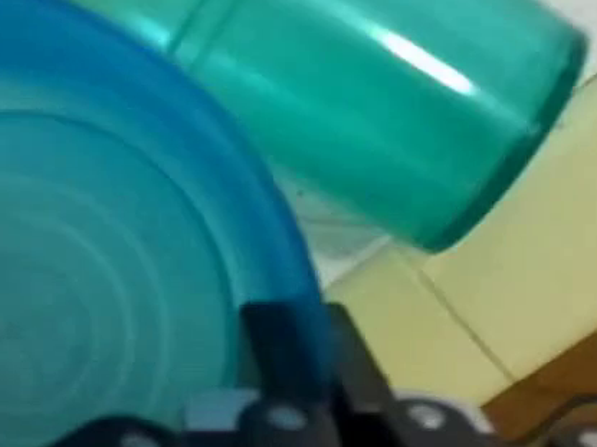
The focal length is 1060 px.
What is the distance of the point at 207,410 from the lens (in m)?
0.14

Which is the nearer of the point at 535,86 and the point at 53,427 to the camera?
the point at 53,427

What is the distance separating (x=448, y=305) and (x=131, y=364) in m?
0.15

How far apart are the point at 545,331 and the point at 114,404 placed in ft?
0.53

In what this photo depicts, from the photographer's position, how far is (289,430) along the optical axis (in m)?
0.12

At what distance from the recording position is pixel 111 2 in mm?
238

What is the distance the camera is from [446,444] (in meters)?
0.13

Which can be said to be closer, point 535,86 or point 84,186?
point 84,186

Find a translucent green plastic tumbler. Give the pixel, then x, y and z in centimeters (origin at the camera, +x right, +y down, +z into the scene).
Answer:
(370, 35), at (1.5, -4.2, 24.3)

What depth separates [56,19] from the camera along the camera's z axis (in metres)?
0.15

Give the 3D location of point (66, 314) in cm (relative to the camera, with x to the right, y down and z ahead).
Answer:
(-3.9, 1.5, 17.6)

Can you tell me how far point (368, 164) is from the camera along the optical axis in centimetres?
25.6

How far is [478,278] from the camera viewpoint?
1.017 ft

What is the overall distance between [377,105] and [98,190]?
0.10 m

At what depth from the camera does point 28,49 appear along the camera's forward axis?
154 millimetres

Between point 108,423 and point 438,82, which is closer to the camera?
point 108,423

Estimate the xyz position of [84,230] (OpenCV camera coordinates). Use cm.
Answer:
(-3.5, 0.1, 17.2)
